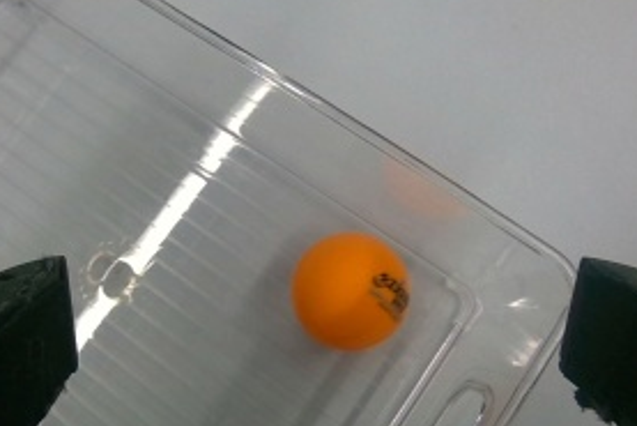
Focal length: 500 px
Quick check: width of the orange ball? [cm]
3.9 cm
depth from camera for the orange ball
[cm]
16.3 cm
